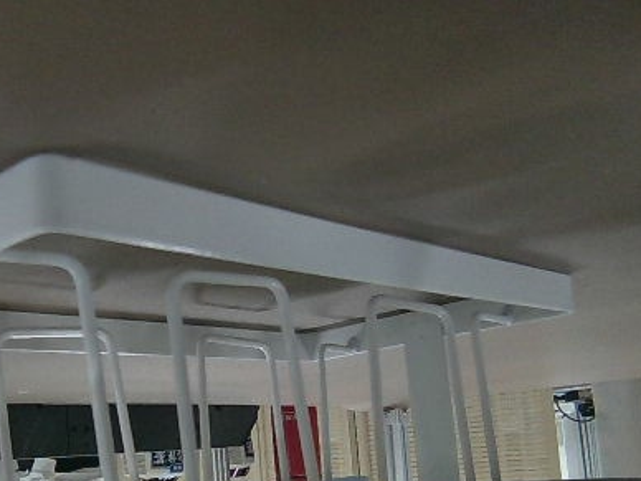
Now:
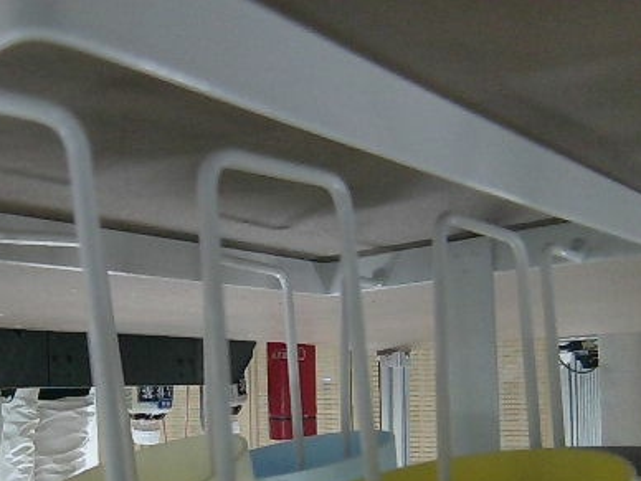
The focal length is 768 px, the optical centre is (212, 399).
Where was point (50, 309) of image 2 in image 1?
[68, 385]
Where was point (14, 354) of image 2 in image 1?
[35, 427]
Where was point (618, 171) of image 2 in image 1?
[513, 258]
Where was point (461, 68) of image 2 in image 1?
[359, 207]
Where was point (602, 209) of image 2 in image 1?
[502, 288]
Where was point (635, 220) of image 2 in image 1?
[535, 294]
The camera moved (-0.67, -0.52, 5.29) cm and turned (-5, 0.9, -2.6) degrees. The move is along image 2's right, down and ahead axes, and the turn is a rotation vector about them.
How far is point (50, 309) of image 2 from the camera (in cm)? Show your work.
Same point in image 1: (68, 385)
Lens distortion: small
Without the rotation = (68, 385) rotated by (5, -0.9, 2.6) degrees = (57, 311)
Parallax in x = 57 - 50 = 7 px, too small to triangulate
Depth by eye ≈ 47.3 cm
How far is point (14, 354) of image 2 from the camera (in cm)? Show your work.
Same point in image 1: (35, 427)
Lens distortion: small
Without the rotation = (35, 427) rotated by (5, -0.9, 2.6) degrees = (22, 352)
Parallax in x = 22 - 14 = 8 px, too small to triangulate
Depth by eye ≈ 61.7 cm
